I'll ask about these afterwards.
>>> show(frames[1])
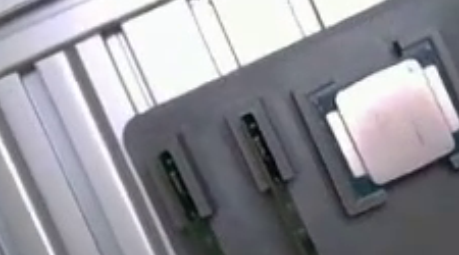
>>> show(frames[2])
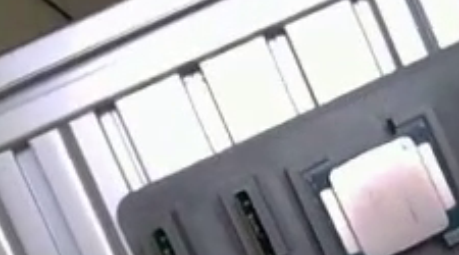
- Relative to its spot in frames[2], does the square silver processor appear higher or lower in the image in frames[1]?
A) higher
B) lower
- A
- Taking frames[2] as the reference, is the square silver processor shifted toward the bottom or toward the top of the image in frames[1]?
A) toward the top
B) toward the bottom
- A
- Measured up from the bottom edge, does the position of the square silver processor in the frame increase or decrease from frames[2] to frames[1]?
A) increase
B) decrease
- A
